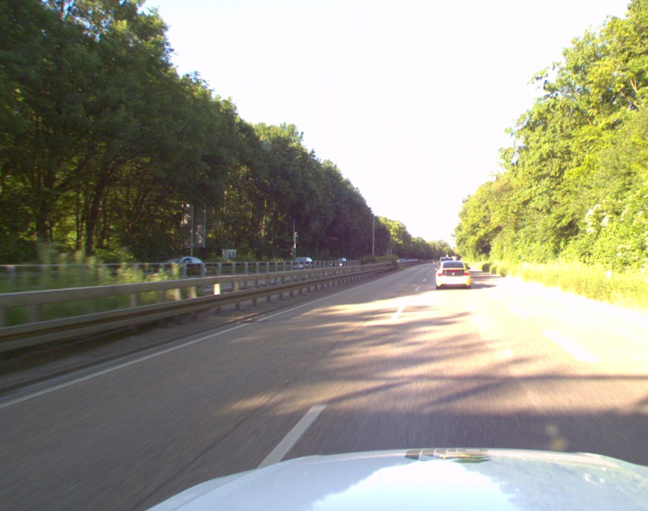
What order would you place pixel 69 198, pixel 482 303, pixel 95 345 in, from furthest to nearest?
pixel 69 198, pixel 482 303, pixel 95 345

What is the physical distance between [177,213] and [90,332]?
47.9m

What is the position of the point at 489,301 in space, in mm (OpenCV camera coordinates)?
(5948, 1618, 17280)

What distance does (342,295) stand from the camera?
2289 cm

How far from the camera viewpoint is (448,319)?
487 inches

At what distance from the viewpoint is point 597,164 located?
28499 millimetres

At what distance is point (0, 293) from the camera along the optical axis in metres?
9.18

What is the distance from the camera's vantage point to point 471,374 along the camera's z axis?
6.44m

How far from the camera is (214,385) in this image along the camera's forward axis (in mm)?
6728

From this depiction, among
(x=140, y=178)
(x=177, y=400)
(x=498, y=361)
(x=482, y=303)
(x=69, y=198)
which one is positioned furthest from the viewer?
(x=140, y=178)

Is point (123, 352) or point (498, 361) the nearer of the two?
point (498, 361)

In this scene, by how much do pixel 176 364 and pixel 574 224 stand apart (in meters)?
31.9

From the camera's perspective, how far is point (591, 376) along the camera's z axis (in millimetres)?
5898

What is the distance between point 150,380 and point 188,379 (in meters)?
0.49

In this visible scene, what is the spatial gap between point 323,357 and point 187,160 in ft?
107

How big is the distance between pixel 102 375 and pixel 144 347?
2116 millimetres

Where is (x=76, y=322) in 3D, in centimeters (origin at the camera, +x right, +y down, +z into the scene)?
(-364, 102, 889)

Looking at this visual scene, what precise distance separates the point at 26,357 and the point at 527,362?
7.03 metres

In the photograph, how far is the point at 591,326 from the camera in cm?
1016

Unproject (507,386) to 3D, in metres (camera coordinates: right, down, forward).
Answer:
(2.20, 1.55, 5.72)

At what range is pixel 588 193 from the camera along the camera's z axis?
25873mm

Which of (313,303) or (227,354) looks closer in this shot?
(227,354)

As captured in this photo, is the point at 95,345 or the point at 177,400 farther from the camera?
the point at 95,345
